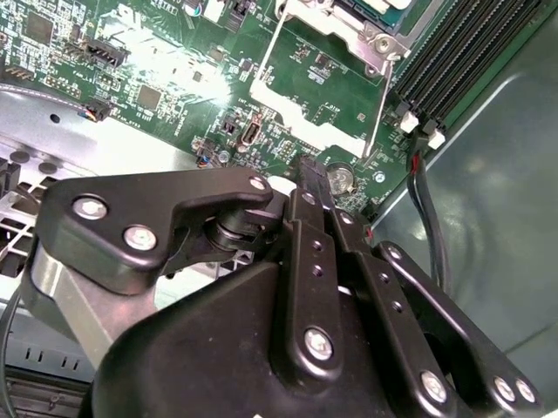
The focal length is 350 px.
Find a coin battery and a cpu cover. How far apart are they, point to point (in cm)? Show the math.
Coin battery: at (343, 178), depth ≈ 22.0 cm
Cpu cover: at (288, 104), depth ≈ 14.5 cm
Difference across the image ≈ 4.5 cm
Depth difference = 22.0 - 14.5 = 7.5 cm
Straight-line distance = √(difference across the image² + depth difference²) = √(4.5² + 7.5²) = 8.7 cm
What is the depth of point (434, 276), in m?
0.163
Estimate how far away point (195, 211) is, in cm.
9.3
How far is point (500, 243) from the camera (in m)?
0.152
